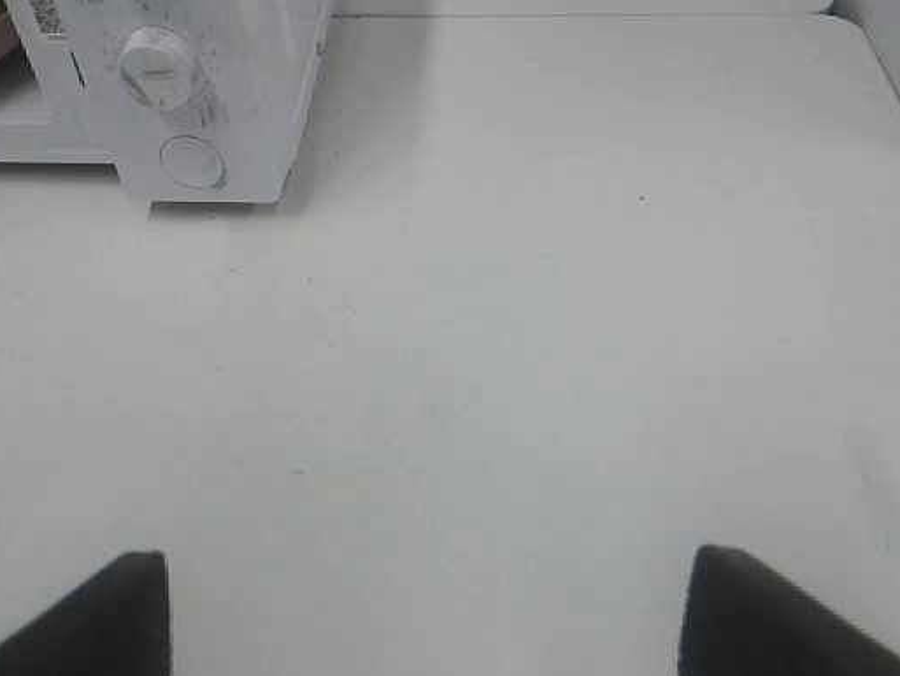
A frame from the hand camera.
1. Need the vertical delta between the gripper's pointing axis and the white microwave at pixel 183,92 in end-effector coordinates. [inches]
up 2.0 inches
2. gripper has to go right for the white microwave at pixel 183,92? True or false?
false
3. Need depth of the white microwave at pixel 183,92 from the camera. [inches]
~17.7 inches
